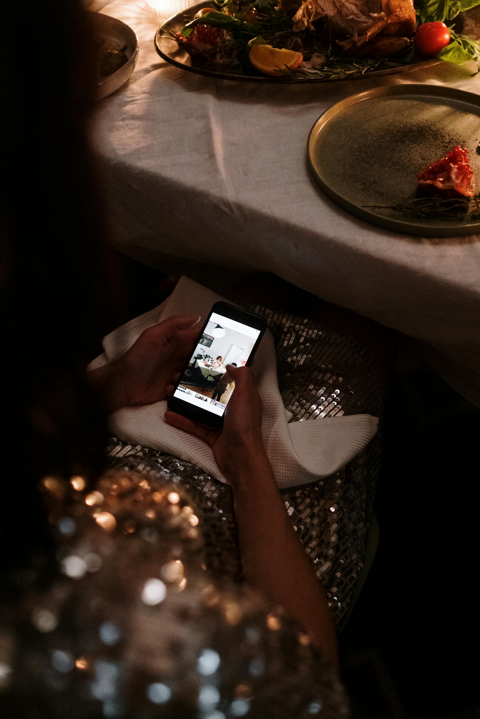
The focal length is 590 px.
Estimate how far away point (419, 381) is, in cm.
96.5
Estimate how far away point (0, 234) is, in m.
0.290
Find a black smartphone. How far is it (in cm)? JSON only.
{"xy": [213, 362], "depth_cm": 67.7}
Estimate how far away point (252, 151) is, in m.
0.642
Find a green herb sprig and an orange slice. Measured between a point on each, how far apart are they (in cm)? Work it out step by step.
Green herb sprig: at (337, 69), depth: about 67.7 cm
Orange slice: at (273, 59), depth: about 68.0 cm
Offset in the image plane: about 7.5 cm
Depth offset = 68.0 - 67.7 = 0.3 cm
Distance = sqrt(offset in the image plane^2 + depth offset^2) = sqrt(7.5^2 + 0.3^2) = 7.5 cm
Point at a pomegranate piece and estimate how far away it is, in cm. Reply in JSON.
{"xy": [211, 45], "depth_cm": 71.0}
